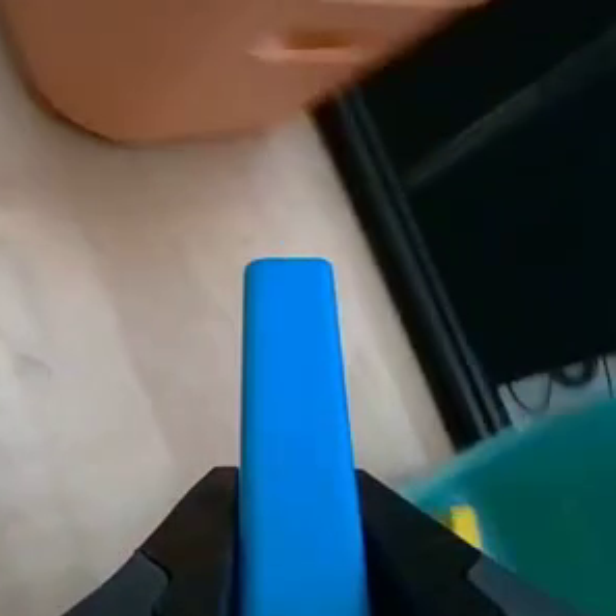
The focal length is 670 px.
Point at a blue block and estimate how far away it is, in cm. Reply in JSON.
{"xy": [289, 478], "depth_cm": 8.6}
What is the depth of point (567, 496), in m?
0.31
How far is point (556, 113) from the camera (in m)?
1.20
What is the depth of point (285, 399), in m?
0.09
